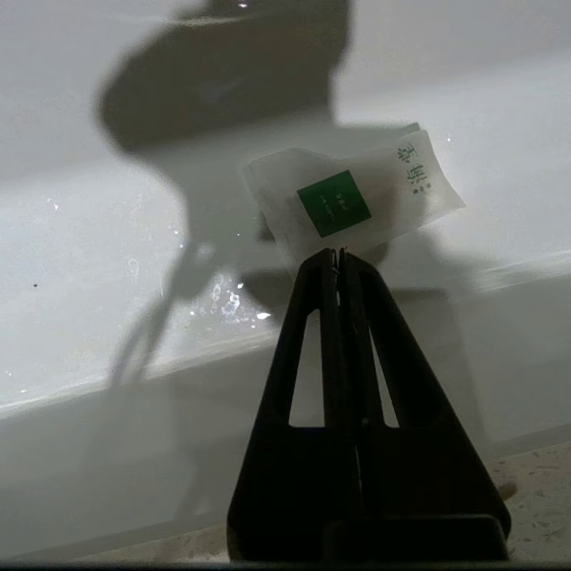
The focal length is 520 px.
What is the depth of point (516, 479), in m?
0.177
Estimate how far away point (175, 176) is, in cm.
26.3
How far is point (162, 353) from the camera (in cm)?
28.5
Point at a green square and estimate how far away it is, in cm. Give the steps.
Position in the image: (331, 197)
Edge pixels: (308, 214), (359, 193)
Apparent size = √((359 - 308)² + (214 - 193)²) = 55 px
True size ≈ 2.7 cm
Distance from the camera = focal length × true size / apparent size = 520 × 2.7 / 55 = 25.5 cm
